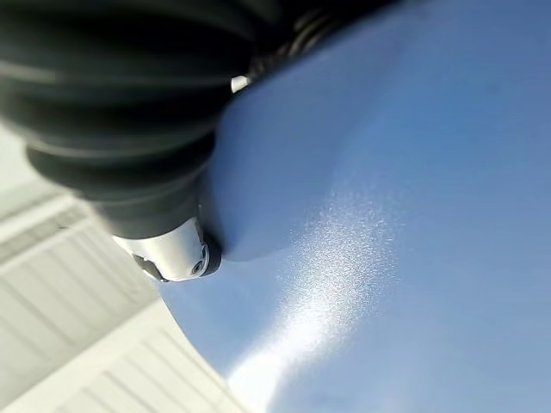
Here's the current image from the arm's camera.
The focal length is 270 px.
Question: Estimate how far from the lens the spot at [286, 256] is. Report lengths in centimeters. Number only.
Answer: 10.2

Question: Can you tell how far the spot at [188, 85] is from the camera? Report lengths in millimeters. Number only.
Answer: 62

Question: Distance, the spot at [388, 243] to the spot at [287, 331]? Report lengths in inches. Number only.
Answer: 2.8

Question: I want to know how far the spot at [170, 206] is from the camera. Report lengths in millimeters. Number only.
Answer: 82

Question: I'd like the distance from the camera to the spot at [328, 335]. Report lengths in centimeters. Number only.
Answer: 11.7

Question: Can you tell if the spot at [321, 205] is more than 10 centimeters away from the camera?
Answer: no

